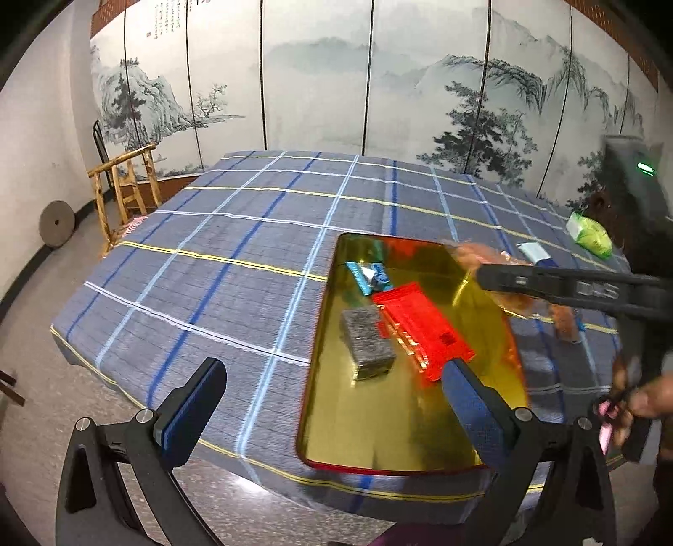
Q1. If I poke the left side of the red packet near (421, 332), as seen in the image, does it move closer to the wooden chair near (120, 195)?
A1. No

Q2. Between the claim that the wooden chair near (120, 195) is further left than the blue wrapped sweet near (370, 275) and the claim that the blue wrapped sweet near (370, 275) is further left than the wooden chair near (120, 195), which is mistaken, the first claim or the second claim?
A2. The second claim

